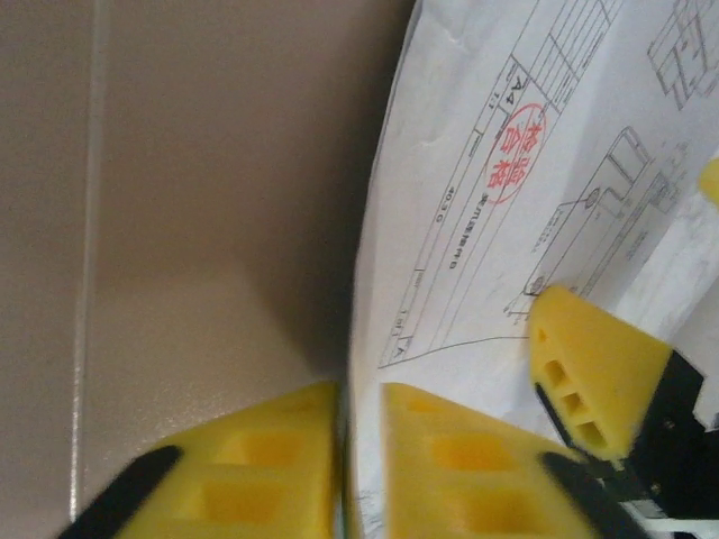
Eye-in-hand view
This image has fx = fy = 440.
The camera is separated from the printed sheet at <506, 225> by 4.8 inches.
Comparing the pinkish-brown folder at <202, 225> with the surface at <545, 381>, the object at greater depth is the surface at <545, 381>.
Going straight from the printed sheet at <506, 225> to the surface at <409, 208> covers 1.7 inches.
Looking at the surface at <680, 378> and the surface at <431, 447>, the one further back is the surface at <680, 378>.
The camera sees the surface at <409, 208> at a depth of 3.7 inches.
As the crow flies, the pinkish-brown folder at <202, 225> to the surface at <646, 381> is 6.7 inches.
